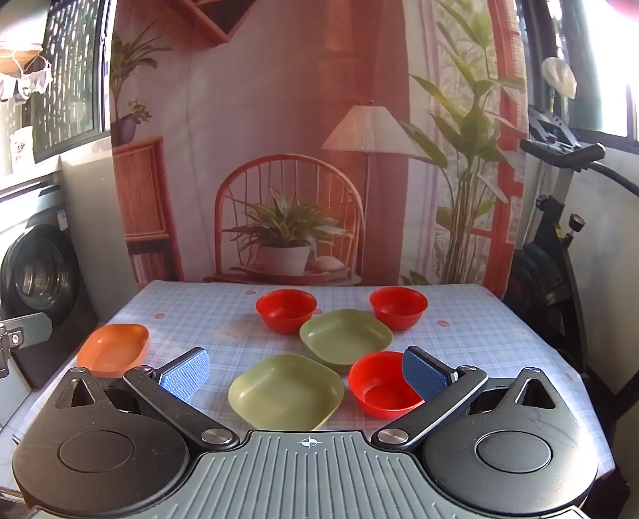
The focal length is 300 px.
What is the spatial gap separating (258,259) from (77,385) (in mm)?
783

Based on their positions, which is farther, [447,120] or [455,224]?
[455,224]

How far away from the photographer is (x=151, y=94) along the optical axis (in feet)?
2.05

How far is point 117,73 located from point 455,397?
3.349 feet

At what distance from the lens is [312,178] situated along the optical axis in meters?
0.73

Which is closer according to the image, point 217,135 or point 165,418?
point 165,418

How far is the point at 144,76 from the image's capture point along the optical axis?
599 mm

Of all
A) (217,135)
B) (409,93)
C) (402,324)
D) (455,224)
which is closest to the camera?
(402,324)

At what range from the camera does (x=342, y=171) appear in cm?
71.9

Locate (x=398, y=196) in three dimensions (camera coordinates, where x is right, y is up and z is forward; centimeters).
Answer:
(24.0, 21.8, 74.2)

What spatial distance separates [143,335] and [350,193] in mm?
590

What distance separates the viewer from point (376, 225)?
0.79 m

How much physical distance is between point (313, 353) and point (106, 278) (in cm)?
139.0

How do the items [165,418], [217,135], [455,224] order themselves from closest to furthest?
[165,418] < [217,135] < [455,224]

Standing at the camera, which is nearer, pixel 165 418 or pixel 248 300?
pixel 165 418

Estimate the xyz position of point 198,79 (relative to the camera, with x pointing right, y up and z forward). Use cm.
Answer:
(-28.5, 52.3, 61.6)

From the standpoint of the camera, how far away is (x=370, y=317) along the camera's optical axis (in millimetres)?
545

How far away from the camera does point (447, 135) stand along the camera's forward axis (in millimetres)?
653

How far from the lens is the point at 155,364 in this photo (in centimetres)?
47.5

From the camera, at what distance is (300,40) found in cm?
56.6

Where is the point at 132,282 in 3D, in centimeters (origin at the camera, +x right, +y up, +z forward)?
(-89.2, -1.6, 133.5)

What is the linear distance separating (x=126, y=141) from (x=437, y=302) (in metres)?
0.95

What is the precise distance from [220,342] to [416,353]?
0.48 metres
